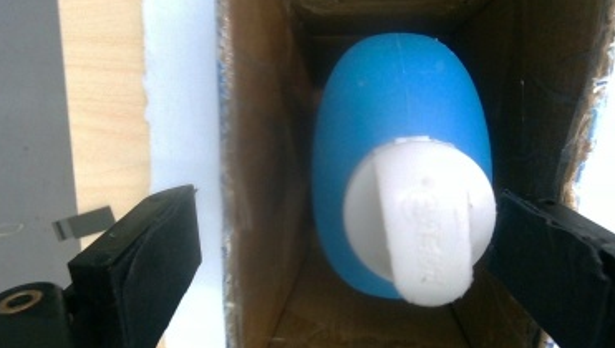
**Which of the spot at pixel (430, 212) and the spot at pixel (398, 100) is the camera farther from?**
the spot at pixel (398, 100)

**How far from the camera would you say the spot at pixel (19, 138) is? A rough figure will do.**
approximately 101 cm

**Camera-wise, the spot at pixel (518, 310) or the spot at pixel (484, 323), which is closer?**
the spot at pixel (518, 310)

**Compute the depth of the spot at pixel (125, 151) in camera coordinates. A rough figure will do.**
approximately 31 cm

**The spot at pixel (171, 63) and the spot at pixel (484, 323): distance? A rough figure will do.**
approximately 27 cm

**Estimate, in the real 3D scene, the distance from the spot at pixel (430, 212) to the spot at pixel (19, 138). A rough figure will do.**
approximately 127 cm

